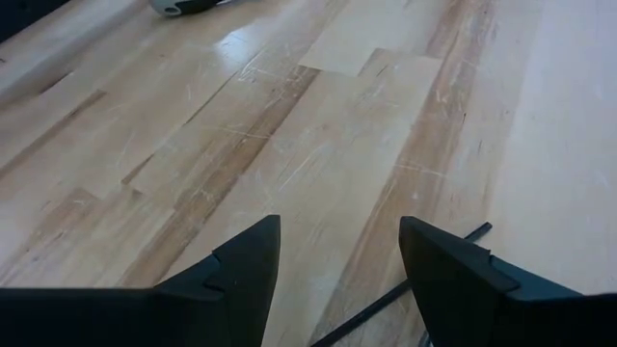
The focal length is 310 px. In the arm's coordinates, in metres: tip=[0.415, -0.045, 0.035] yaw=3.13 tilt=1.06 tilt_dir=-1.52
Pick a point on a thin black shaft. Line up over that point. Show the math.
Thin black shaft: at (350, 326)
Where the gripper would land: (342, 262)
Error right in the picture ≈ 0.001 m
Error up in the picture ≈ -0.024 m
Picture right, in the arm's axes = (cos(yaw), sin(yaw)) = (cos(3.13), sin(3.13)) = (-1.000, 0.012)
Picture up, in the arm's axes = (-sin(yaw), cos(yaw)) = (-0.012, -1.000)
Move = error right · picture right + error up · picture up = 0.001 · (-1.000, 0.012) + (-0.024) · (-0.012, -1.000) = (-0.001, 0.024) m
Target = tip + move = (0.415, -0.045) + (-0.001, 0.024) = (0.414, -0.021) m
Length of the move = √((-0.001)² + 0.024²) = 0.024 m
Lined up already (within 0.02 m)? 0.024 ≥ 0.02, so no
